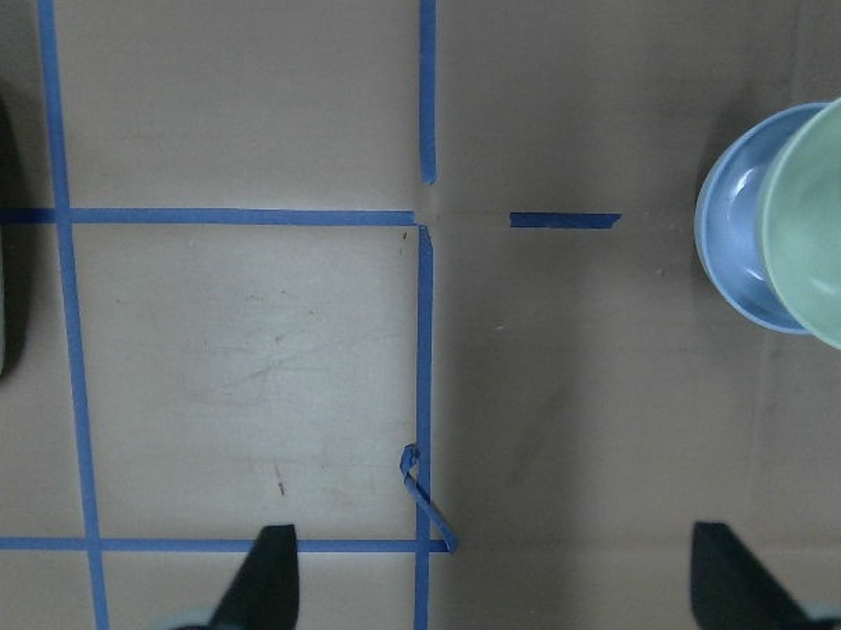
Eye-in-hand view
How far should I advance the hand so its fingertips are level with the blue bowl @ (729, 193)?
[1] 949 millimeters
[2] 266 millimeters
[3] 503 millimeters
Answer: 2
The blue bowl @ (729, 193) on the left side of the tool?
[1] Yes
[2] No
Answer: 2
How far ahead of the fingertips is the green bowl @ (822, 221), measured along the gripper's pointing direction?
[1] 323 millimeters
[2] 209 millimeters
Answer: 2
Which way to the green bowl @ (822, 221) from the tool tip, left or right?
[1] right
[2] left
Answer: 1
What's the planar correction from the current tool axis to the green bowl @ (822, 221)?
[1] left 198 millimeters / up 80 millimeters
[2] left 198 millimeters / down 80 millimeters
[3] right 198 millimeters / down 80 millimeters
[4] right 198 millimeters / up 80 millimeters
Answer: 4
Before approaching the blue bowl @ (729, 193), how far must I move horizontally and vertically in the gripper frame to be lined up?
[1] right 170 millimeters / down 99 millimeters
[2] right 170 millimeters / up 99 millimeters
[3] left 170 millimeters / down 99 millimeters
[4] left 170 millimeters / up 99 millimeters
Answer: 2
